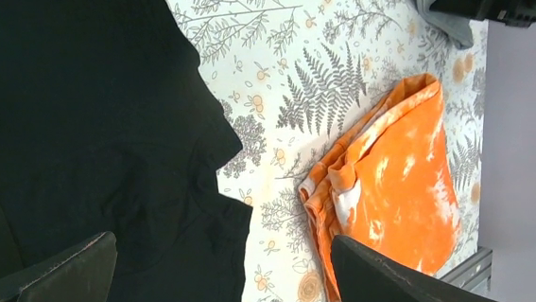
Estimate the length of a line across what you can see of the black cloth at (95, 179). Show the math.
Real span: about 18.2 cm
Edges: (6, 217), (227, 124)
Span in the image = sqrt((227 - 6)^2 + (217 - 124)^2) = 240 px
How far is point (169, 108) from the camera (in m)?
0.293
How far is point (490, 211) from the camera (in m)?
0.743
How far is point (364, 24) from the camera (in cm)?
43.5
